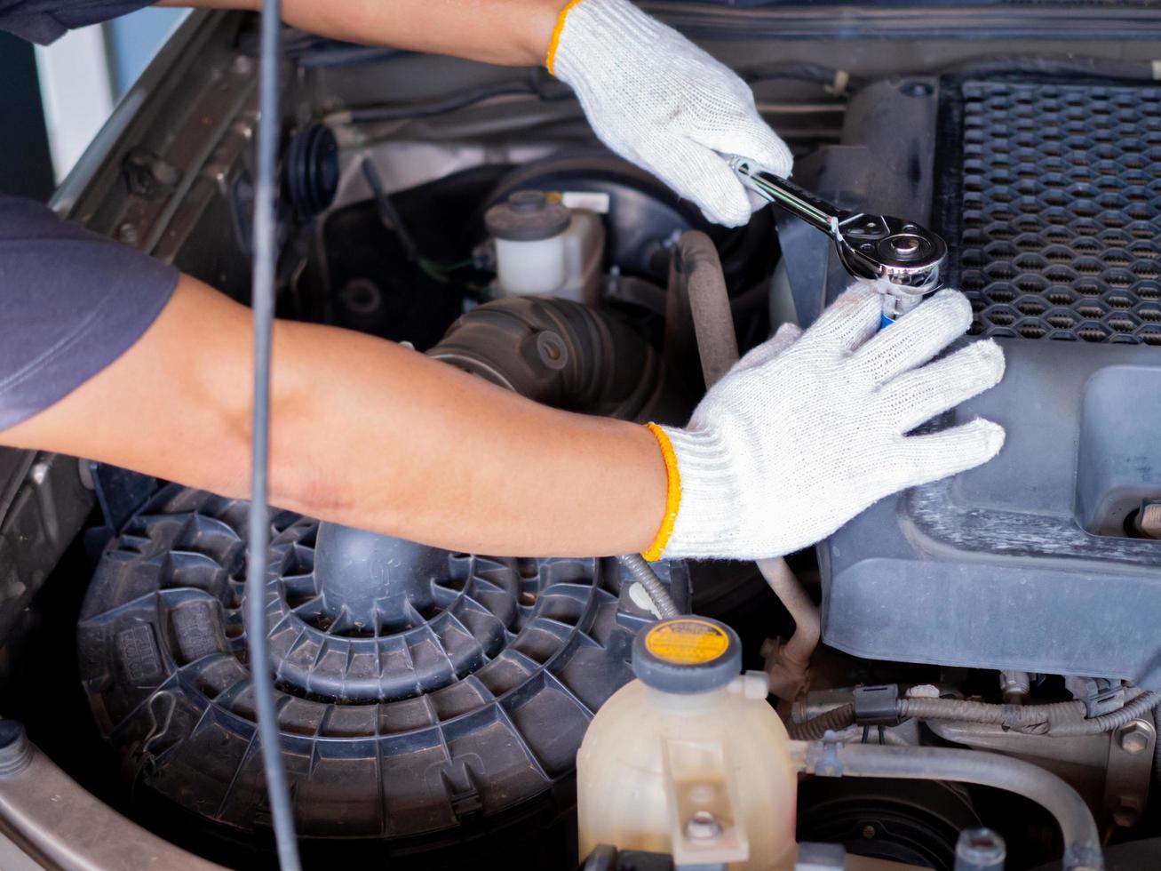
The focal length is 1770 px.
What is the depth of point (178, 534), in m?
1.17
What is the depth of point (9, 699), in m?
1.09
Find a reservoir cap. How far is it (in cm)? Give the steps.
Location: (687, 655)
Edge pixels: (632, 656), (741, 652)
Apparent span = √((741 - 632)² + (656 - 652)²) = 109 px
Real span ≈ 5.5 cm
Depth = focal length × real span / apparent span = 1770 × 5.5 / 109 = 89.3 cm
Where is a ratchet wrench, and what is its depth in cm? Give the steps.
Location: (862, 241)
Edge pixels: (729, 162), (938, 284)
Apparent span = √((938 - 729)² + (284 - 162)²) = 242 px
Real span ≈ 14.4 cm
Depth = focal length × real span / apparent span = 1770 × 14.4 / 242 = 105.3 cm
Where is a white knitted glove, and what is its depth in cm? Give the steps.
Location: (829, 427)
Edge pixels: (664, 549), (990, 340)
Apparent span = √((990 - 664)² + (549 - 340)²) = 387 px
Real span ≈ 22.2 cm
Depth = focal length × real span / apparent span = 1770 × 22.2 / 387 = 101.5 cm
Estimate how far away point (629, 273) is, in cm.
149.9
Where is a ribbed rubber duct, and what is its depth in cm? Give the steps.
Location: (560, 356)
Edge pixels: (450, 326), (669, 387)
Apparent span = √((669 - 450)² + (387 - 326)²) = 227 px
Real span ≈ 15.6 cm
Depth = focal length × real span / apparent span = 1770 × 15.6 / 227 = 121.6 cm
